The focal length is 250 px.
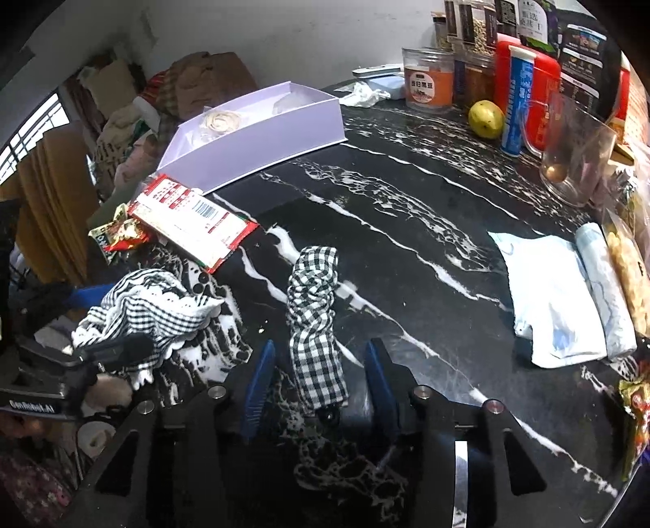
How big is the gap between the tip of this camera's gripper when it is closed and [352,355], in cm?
1.8

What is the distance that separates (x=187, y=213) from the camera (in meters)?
0.201

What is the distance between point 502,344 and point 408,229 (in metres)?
0.105

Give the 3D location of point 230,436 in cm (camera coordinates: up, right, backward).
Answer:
(-4.8, -2.8, -6.1)

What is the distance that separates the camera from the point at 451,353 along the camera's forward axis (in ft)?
0.396

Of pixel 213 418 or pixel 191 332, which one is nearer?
pixel 213 418

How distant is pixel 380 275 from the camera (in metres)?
0.159

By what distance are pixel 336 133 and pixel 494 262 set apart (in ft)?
0.744

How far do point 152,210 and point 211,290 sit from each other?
11.1 centimetres

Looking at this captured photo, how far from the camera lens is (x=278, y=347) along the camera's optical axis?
143 millimetres

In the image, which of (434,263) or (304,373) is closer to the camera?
(304,373)

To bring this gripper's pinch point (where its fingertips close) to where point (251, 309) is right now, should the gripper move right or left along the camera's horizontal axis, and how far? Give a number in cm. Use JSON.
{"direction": "left", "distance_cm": 4.8}

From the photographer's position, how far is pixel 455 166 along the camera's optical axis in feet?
0.708

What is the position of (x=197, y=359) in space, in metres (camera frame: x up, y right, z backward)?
(-0.054, -0.082, -0.146)

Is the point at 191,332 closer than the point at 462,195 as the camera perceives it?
Yes

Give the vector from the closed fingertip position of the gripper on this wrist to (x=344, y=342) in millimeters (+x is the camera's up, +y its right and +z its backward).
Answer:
(0, 12, -8)

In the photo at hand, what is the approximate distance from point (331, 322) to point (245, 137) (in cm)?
22.0

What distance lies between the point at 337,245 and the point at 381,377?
0.356 feet

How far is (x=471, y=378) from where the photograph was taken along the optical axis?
0.110m

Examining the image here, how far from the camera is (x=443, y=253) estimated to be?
0.521ft

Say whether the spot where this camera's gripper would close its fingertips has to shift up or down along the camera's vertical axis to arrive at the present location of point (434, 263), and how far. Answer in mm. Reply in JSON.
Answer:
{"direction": "up", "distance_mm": 46}

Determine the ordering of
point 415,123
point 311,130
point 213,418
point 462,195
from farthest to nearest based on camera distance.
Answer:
1. point 415,123
2. point 311,130
3. point 462,195
4. point 213,418

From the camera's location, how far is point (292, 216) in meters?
0.208

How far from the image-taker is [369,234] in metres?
0.180

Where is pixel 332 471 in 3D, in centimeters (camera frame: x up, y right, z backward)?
(-9.6, 0.5, -9.7)

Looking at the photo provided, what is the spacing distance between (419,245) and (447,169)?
115mm

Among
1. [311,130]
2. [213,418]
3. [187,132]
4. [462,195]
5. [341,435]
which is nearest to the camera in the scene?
[213,418]
